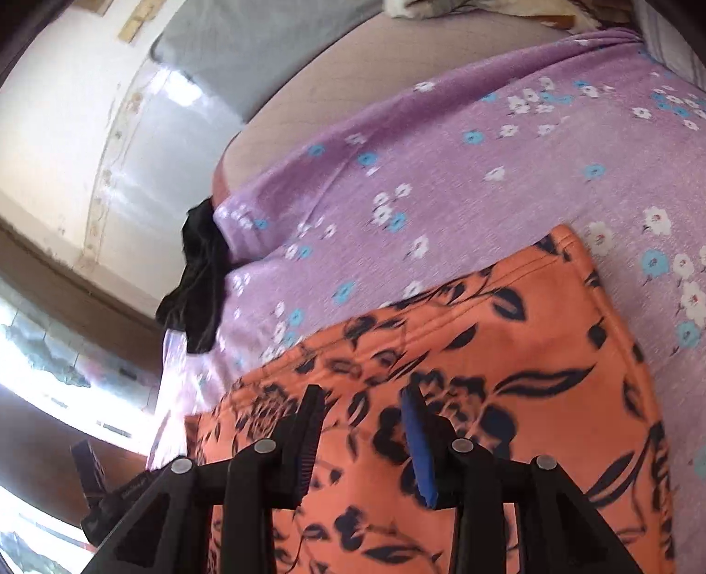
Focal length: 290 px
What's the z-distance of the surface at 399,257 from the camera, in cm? roughly 25.8 centimetres
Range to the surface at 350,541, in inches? roughly 4.3 inches
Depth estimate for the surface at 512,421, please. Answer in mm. roughly 104 millimetres
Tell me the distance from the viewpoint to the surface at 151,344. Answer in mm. roughly 997 millimetres
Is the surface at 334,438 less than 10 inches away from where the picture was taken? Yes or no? yes
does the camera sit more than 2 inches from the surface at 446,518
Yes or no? yes
